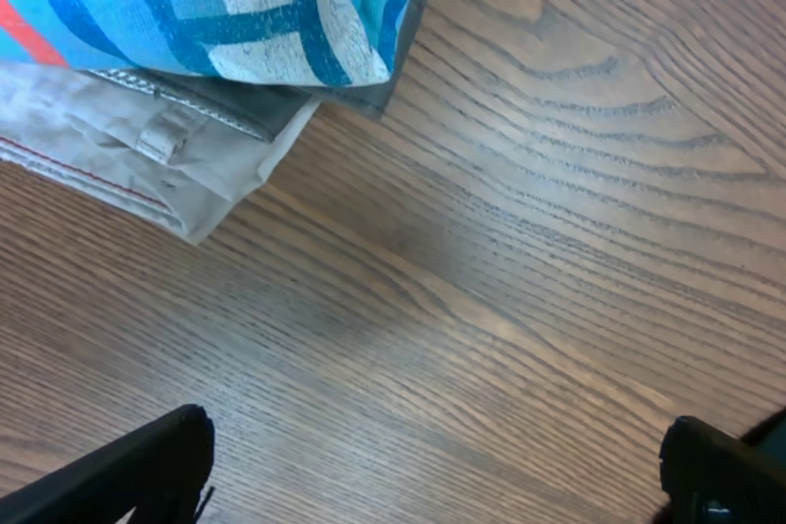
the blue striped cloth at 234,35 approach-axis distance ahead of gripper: 5.5 centimeters.
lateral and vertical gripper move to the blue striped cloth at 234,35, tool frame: Left: 4.9 centimeters; up: 7.2 centimeters.
